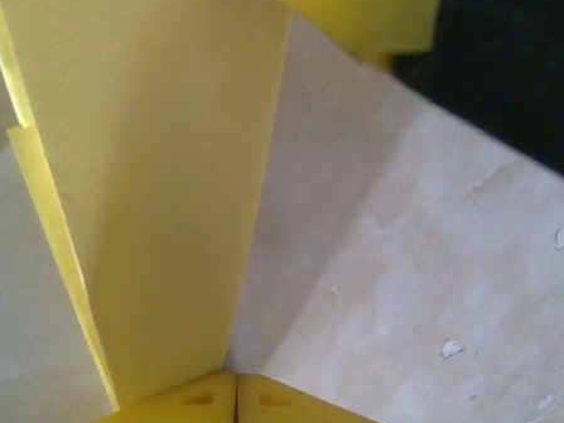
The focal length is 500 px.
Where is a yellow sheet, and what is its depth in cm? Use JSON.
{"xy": [138, 49], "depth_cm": 6.5}
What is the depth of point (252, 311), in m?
0.09
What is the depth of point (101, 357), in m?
0.08
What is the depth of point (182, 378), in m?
0.09
